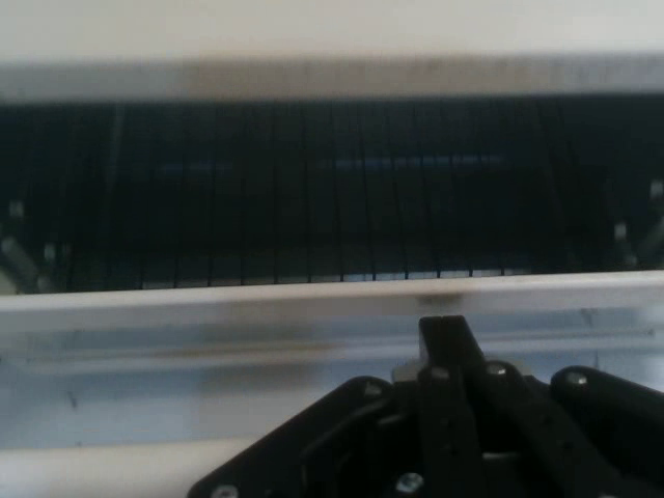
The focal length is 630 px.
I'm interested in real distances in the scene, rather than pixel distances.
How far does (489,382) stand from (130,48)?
14.1 centimetres

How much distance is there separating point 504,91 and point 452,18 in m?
0.029

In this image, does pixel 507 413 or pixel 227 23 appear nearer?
pixel 507 413

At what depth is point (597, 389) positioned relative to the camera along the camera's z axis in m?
0.133

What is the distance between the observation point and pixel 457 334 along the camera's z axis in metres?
0.159

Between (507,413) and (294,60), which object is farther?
(294,60)

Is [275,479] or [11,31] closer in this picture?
[275,479]

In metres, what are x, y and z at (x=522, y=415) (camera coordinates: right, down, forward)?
(0.034, 0.030, 0.113)

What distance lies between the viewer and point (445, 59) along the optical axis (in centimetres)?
19.5

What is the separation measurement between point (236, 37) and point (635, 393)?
145 millimetres

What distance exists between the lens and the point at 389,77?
198mm

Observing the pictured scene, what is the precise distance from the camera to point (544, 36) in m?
0.197

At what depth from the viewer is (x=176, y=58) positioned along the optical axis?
190 millimetres

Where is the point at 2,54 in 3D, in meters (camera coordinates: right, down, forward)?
(-0.098, -0.057, 0.187)

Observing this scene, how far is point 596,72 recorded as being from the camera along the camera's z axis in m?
0.202

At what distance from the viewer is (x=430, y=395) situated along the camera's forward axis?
123 mm

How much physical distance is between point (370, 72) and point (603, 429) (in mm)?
121

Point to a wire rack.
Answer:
(310, 196)
